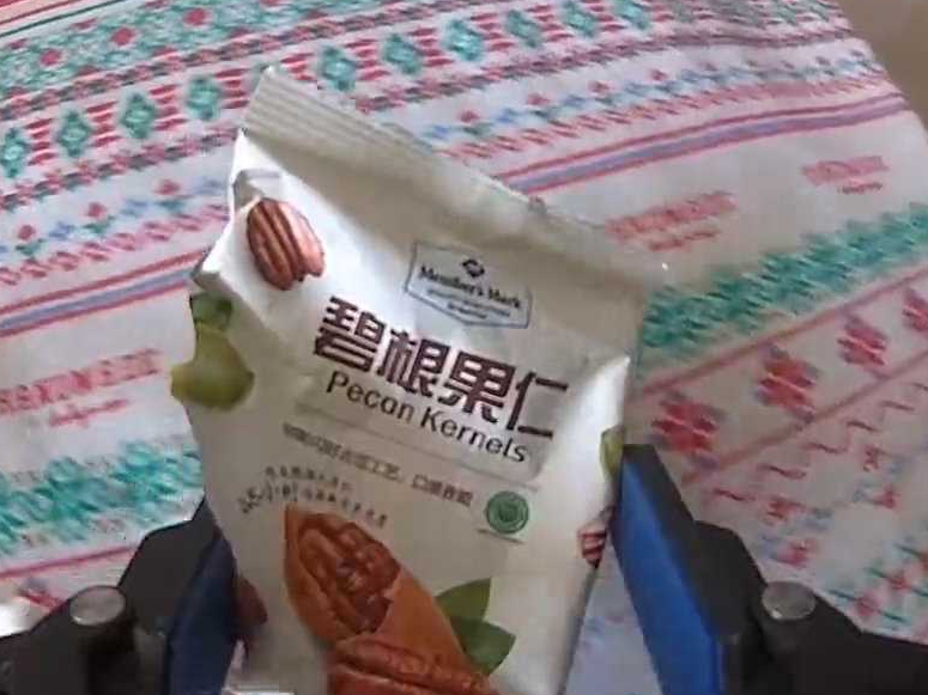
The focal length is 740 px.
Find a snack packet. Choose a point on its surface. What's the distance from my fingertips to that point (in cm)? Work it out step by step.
Where the fingertips would meet: at (437, 470), depth: about 13.1 cm
Snack packet: at (400, 385), depth: about 11.0 cm
Forward = object depth - fingertip depth = 11.0 - 13.1 = -2.1 cm
Right of the fingertips: about -0.6 cm
Down from the fingertips: about -1.9 cm
Total distance = sqrt(forward^2 + right^2 + down^2) = sqrt((-2.1)^2 + (-0.6)^2 + (-1.9)^2) = 2.9 cm
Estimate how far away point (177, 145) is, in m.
0.170
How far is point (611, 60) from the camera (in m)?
0.193
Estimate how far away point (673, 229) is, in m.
0.171
